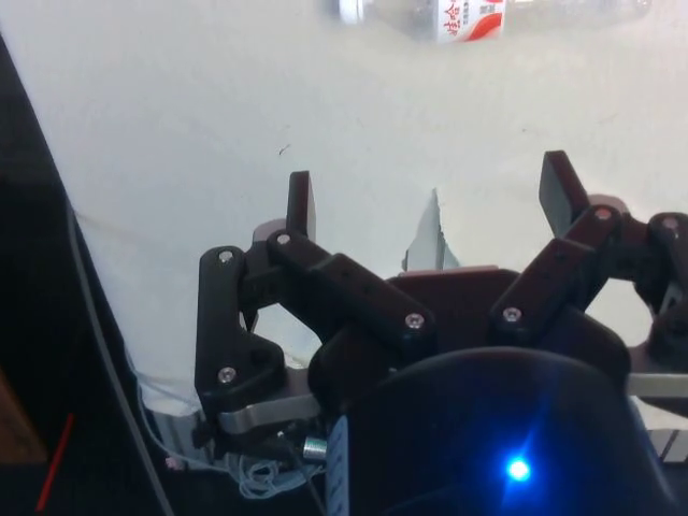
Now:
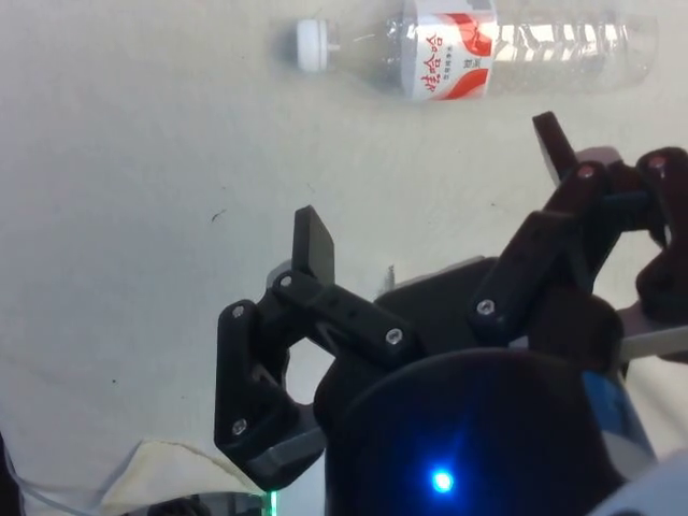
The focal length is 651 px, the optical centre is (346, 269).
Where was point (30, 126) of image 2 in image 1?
[130, 82]
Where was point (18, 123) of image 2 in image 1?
[120, 80]
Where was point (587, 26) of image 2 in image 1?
out of view
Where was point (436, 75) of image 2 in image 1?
[457, 21]
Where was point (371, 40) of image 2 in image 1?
out of view
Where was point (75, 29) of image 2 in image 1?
[160, 1]
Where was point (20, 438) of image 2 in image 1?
[137, 339]
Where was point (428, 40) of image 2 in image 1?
out of view
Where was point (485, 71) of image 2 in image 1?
[499, 15]
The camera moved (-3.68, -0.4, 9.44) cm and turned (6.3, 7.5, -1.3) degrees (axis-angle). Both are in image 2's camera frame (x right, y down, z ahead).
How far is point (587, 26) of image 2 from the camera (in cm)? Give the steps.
Same point in image 1: out of view, so can't triangulate
Depth by eye ≈ 40.4 cm
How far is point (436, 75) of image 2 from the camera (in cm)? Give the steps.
Same point in image 1: (457, 21)
Lens distortion: small
With the camera's turn undone = (457, 21) rotated by (-6.3, -7.5, 1.3) degrees = (373, 104)
Disparity in x = 373 - 436 = -63 px
Pixels from centre = 373 - 346 = 27 px
Depth = (focal length · move right - pixels from centre · move ahead) / disparity = (651 · (-3.68) - 27 · 9.44) / (-63) = (-2395.68 - 254.88) / (-63) = -2650.56 / (-63) = 42.1 cm
